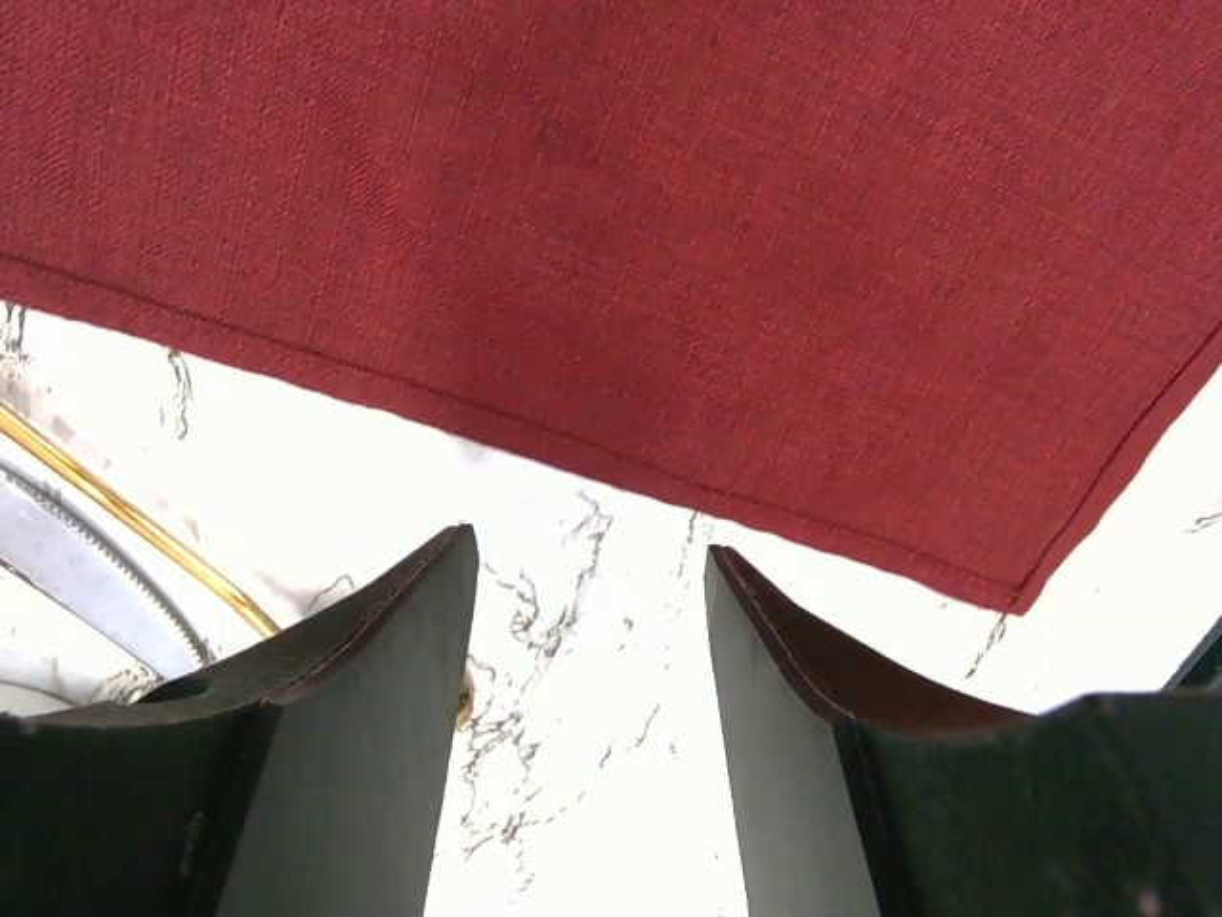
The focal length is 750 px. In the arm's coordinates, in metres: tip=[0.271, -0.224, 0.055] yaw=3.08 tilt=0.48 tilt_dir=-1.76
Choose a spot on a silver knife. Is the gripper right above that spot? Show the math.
Silver knife: at (52, 549)
Where the gripper would land: (579, 480)
Offset right in the image ~ -0.129 m
Offset up in the image ~ -0.012 m
Image right, in the arm's axes = (cos(yaw), sin(yaw)) = (cos(3.08), sin(3.08)) = (-0.998, 0.062)
Image up, in the arm's axes = (-sin(yaw), cos(yaw)) = (-0.062, -0.998)
Move = offset right * image right + offset up * image up = -0.129 * (-0.998, 0.062) + (-0.012) * (-0.062, -0.998) = (0.129, 0.004) m
Target = tip + move = (0.271, -0.224) + (0.129, 0.004) = (0.400, -0.220) m
Length of the move = sqrt(0.129**2 + 0.004**2) = 0.129 m
Lined up (within 0.02 m)? 0.129 >= 0.02, so no
